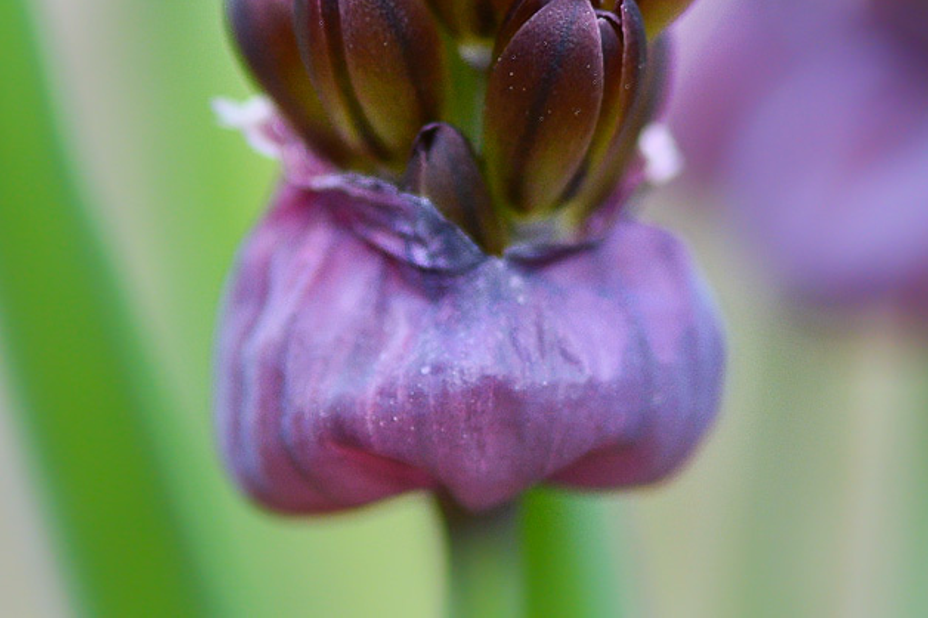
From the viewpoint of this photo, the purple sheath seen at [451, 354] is 9.4 centimetres away.
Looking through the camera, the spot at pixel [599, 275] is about 9.7 centimetres away.
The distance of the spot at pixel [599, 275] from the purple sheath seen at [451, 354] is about 0.6 centimetres.
